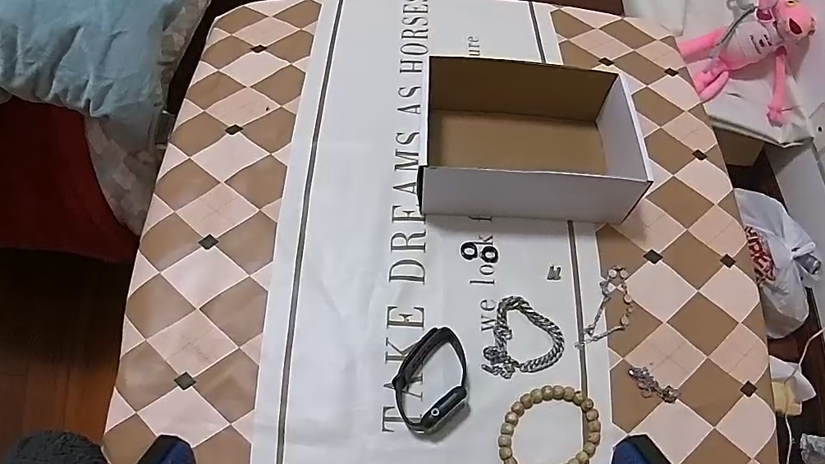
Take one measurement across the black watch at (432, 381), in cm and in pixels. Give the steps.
True size ≈ 5.5 cm
Edge pixels: (407, 352), (456, 409)
Size in pixels = √((456 - 407)² + (409 - 352)²) = 75 px
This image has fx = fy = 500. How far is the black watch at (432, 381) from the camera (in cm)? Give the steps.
Distance = focal length · true size / size in pixels = 500 · 5.5 / 75 = 36.7 cm
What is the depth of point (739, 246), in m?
0.406
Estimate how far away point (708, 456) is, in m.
0.341
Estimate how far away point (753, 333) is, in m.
0.375
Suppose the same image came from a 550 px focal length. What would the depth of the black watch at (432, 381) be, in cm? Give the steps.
Distance = focal length · true size / size in pixels = 550 · 5.5 / 75 = 40.3 cm
